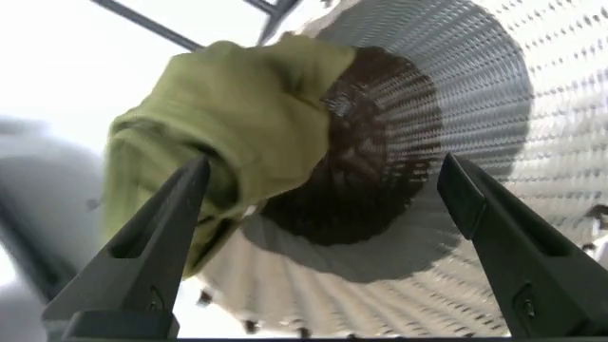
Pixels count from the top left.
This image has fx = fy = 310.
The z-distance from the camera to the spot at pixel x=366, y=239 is 50.6 centimetres.
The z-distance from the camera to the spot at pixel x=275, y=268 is 28.9 centimetres.
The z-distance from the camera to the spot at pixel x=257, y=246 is 31.8 centimetres.
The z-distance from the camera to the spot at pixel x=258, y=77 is 14.8 centimetres.
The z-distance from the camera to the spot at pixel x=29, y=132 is 50.3 centimetres.
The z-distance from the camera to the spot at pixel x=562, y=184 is 33.0 centimetres.
